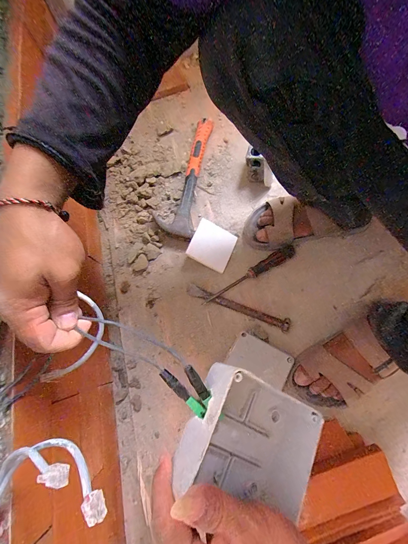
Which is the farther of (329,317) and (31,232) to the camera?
(329,317)

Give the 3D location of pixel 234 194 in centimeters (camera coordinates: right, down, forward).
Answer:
(6.9, -17.5, 57.4)

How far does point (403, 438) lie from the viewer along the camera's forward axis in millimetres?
423

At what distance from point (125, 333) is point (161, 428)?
0.178 meters

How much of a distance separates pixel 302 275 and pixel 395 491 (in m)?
0.346

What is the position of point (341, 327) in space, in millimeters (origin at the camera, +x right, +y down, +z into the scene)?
(259, 104, 481)

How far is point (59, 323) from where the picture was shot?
0.218 metres

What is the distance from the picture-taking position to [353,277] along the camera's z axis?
51.1 cm

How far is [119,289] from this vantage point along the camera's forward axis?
51.7 cm

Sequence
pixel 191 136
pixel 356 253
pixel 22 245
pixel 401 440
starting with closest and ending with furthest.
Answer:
pixel 22 245, pixel 401 440, pixel 356 253, pixel 191 136

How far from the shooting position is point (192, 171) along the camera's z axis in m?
0.564

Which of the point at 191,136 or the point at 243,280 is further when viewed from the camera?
the point at 191,136

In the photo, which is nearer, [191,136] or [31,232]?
[31,232]

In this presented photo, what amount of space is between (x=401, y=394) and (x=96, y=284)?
1.951 feet

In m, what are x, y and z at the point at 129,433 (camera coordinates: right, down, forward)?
(-0.130, 0.282, 0.447)

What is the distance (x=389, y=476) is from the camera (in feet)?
1.188

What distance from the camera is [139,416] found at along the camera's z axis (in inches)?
17.77

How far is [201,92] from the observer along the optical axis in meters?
0.672

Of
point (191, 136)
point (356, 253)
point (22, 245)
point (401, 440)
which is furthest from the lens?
point (191, 136)

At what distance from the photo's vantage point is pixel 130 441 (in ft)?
1.454

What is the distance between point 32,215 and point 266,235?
1.352ft

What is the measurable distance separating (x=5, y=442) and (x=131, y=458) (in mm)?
269
